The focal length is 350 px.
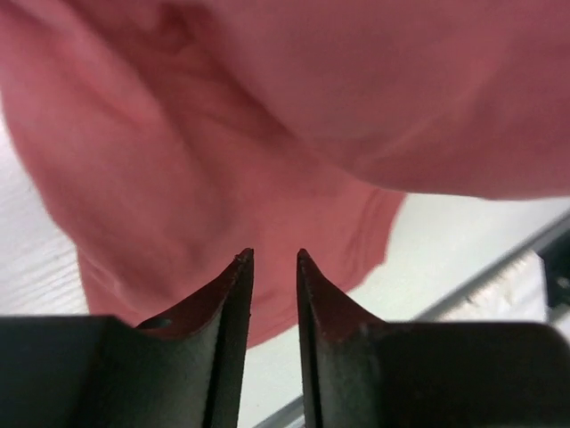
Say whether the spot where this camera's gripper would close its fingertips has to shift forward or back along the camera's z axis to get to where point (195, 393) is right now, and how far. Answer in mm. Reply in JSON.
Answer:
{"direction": "back", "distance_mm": 86}

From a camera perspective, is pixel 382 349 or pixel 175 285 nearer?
pixel 382 349

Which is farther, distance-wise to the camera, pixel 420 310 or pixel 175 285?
pixel 420 310

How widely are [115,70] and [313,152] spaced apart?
118 millimetres

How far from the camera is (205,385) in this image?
0.068 metres

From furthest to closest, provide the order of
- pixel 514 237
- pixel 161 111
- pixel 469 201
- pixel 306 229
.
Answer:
pixel 514 237
pixel 469 201
pixel 306 229
pixel 161 111

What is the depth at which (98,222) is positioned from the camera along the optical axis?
0.604ft

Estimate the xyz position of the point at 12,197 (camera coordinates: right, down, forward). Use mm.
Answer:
(-142, -10, 175)

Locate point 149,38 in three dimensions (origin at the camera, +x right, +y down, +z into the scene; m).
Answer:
(-0.073, -0.091, 0.176)

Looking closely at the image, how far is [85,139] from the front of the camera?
16.9cm

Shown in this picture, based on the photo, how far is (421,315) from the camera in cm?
30.5

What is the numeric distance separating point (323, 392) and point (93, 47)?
181mm

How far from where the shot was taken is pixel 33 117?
16.1cm

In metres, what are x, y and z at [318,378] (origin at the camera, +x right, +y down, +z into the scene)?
(0.006, 0.033, 0.070)

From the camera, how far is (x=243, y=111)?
199 millimetres

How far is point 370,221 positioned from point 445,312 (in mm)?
127

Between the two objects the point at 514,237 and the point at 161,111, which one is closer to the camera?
the point at 161,111

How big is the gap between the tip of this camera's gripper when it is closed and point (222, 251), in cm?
8.1

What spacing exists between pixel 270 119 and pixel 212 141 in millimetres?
36

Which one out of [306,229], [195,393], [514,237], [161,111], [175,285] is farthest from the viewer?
[514,237]

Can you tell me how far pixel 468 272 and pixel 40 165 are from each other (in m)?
0.327

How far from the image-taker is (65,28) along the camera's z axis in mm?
159

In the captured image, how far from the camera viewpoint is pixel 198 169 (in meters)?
0.195

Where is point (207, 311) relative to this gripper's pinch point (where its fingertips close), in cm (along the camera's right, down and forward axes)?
(-1.2, -0.1, -6.4)

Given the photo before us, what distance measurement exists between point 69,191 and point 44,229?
0.094 ft

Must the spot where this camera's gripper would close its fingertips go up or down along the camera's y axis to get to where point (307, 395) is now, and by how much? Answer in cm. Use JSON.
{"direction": "down", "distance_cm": 2.5}

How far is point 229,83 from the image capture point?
19.4 centimetres
